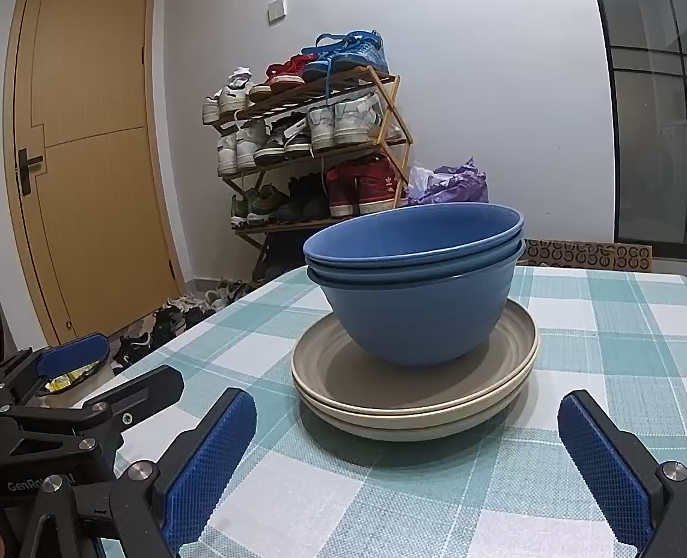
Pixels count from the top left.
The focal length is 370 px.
1. Point to any bowls.
<418, 295>
2. How far off is the table @ <661, 355> from whoever took this picture (cm)? Number only.
23.4
